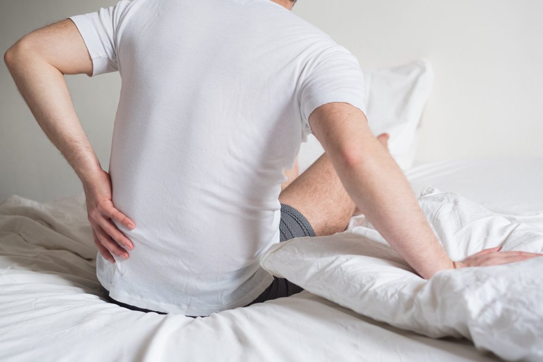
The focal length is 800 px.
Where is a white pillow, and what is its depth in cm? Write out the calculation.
Location: (388, 110)
Edges: (300, 172), (433, 73)
Size in the image = √((433 - 300)² + (172 - 73)²) = 166 px
Physical size ≈ 48.0 cm
Distance from the camera = focal length × physical size / size in the image = 800 × 48.0 / 166 = 231.3 cm
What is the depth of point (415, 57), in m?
2.407
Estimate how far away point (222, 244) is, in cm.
132.4
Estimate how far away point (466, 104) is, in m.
2.355
